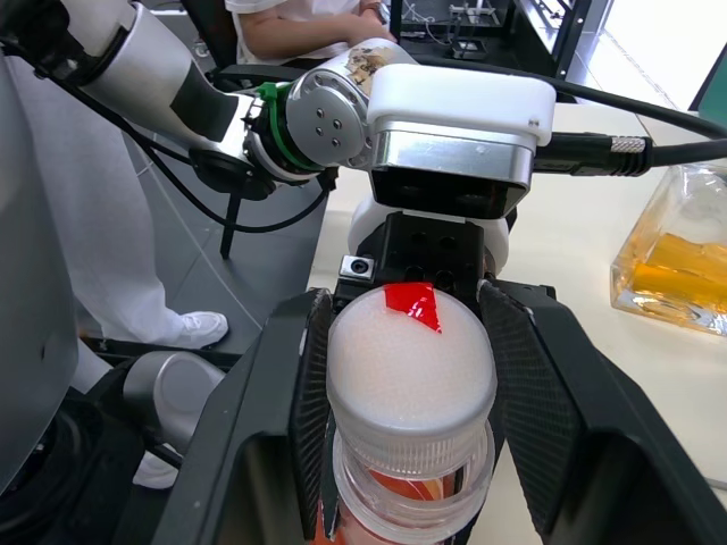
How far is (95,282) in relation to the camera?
0.882m

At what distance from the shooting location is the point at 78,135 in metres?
0.719

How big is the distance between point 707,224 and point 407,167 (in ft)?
1.010

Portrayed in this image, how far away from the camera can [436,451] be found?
88mm

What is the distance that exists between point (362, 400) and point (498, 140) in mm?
66

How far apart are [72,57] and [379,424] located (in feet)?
0.857

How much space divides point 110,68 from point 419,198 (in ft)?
0.711

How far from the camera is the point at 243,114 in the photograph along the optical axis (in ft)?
0.995

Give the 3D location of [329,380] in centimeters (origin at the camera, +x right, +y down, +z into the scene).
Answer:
(-0.7, 2.3, 9.1)

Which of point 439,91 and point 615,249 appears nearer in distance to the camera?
point 439,91

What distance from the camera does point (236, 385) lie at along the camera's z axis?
0.065 m

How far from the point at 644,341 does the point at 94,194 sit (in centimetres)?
83.7

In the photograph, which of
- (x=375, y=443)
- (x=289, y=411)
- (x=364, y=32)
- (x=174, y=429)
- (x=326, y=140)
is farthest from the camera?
(x=364, y=32)

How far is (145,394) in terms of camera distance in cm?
38.4

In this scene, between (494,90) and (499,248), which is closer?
(494,90)

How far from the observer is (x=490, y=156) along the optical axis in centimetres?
10.4

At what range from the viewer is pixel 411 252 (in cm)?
13.9

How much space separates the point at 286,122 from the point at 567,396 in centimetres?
24.4

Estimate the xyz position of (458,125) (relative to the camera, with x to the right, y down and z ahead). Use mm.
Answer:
(22, -34, 104)

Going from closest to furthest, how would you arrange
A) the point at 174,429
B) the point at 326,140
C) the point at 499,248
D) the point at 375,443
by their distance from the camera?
the point at 375,443 → the point at 499,248 → the point at 326,140 → the point at 174,429

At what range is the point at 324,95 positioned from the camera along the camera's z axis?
0.241 metres

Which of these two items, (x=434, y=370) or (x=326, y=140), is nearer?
(x=434, y=370)

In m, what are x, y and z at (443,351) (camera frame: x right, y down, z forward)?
(0.017, 0.017, 0.092)
